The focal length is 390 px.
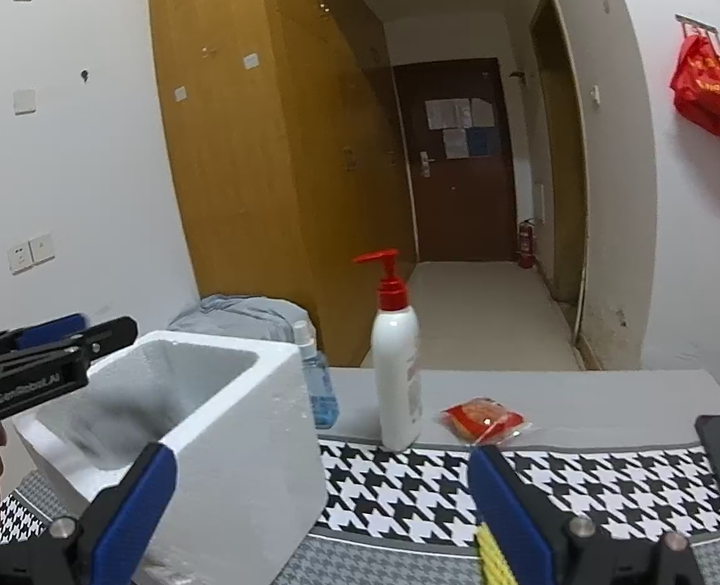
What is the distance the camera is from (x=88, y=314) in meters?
1.084

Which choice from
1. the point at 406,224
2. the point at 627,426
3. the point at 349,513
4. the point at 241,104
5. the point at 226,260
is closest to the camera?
the point at 349,513

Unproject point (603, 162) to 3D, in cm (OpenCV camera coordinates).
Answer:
(109.4, -61.1, 138.9)

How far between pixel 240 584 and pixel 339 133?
6.389ft

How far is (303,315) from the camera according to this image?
58.51 inches

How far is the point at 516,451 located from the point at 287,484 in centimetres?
23.3

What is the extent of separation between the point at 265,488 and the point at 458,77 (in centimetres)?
387.1

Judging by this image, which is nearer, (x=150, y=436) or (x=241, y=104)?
(x=150, y=436)

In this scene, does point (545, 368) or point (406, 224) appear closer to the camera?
point (545, 368)

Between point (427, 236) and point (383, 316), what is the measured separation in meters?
3.620

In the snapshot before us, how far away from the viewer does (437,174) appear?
3.608 metres

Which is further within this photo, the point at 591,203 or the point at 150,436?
the point at 591,203

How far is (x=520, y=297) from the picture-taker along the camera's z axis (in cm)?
275.6

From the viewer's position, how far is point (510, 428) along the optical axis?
1.149 ft

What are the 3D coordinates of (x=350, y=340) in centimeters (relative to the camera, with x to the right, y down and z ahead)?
(-4.5, 24.2, 193.3)

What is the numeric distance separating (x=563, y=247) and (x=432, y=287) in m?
1.152

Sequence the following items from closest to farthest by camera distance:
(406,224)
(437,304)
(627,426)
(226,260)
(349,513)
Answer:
(349,513) → (627,426) → (226,260) → (437,304) → (406,224)

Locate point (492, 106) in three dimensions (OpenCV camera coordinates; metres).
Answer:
(1.295, -1.810, 3.217)

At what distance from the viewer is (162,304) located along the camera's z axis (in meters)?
1.448

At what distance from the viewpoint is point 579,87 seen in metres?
1.479

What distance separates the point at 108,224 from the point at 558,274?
274.2cm

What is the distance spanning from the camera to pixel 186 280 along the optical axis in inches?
62.79

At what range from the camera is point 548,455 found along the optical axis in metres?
0.324
